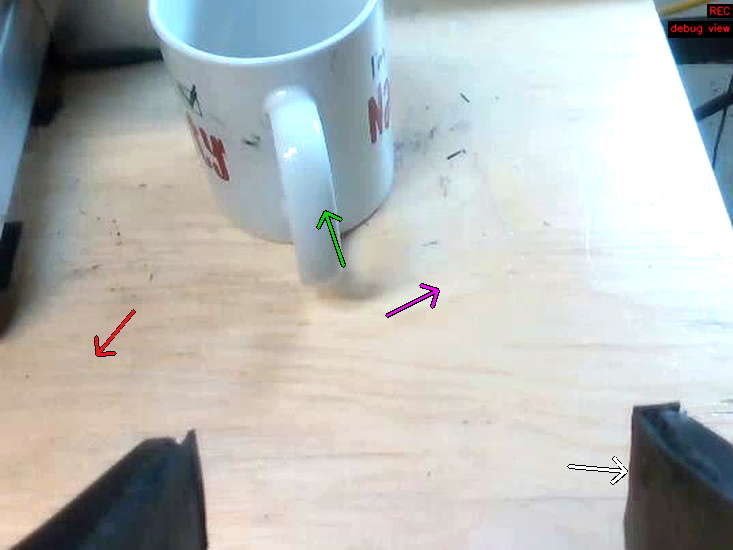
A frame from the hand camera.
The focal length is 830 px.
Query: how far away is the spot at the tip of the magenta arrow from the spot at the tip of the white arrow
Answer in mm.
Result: 101 mm
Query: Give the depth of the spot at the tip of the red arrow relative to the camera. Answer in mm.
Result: 330 mm
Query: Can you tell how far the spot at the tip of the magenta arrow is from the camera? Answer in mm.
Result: 336 mm
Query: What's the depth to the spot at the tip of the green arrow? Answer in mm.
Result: 281 mm
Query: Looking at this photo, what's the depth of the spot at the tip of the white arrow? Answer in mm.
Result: 283 mm
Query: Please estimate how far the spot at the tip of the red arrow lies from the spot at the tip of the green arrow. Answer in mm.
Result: 115 mm
